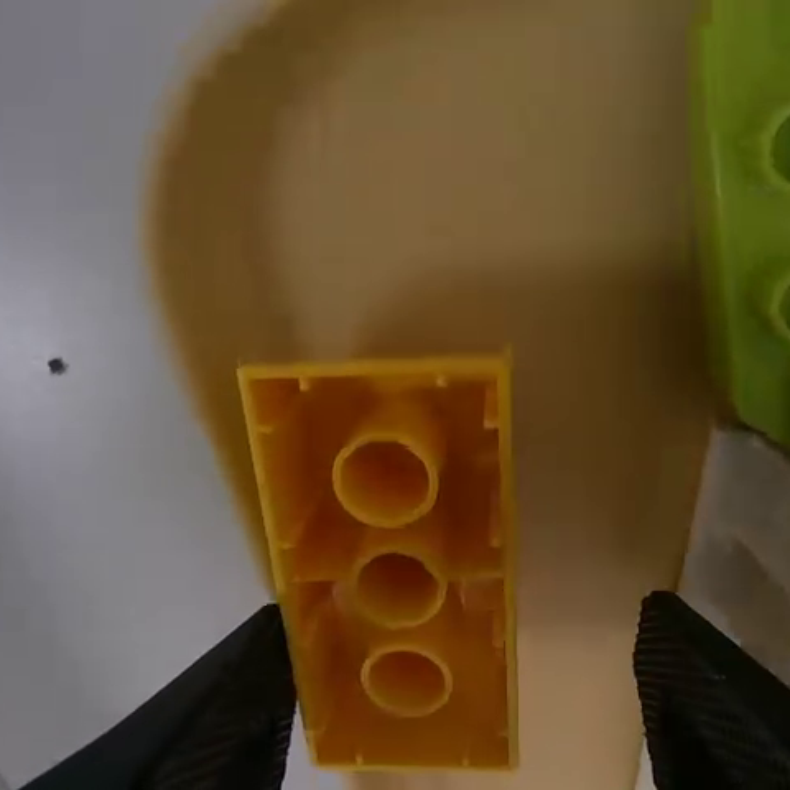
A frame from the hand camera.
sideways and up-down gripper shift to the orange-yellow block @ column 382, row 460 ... Left by 1.2 cm and up by 2.5 cm.
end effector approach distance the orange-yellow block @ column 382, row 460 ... 0.8 cm.
